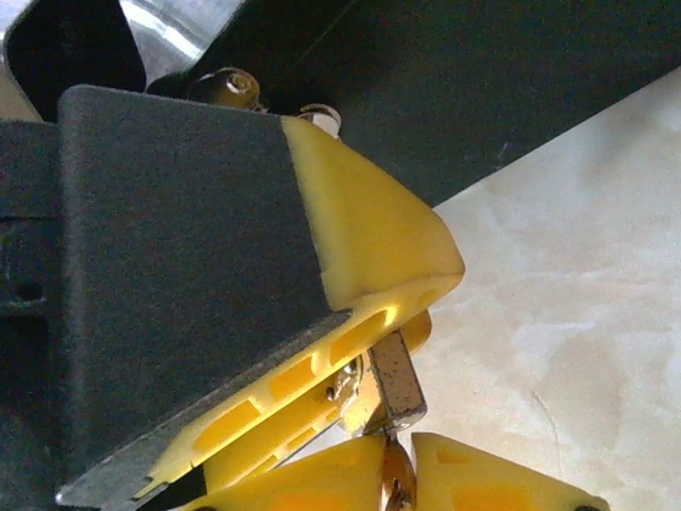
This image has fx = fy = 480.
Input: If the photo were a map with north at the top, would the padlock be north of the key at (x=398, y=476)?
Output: yes
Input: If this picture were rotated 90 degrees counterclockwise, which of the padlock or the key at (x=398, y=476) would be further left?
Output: the padlock
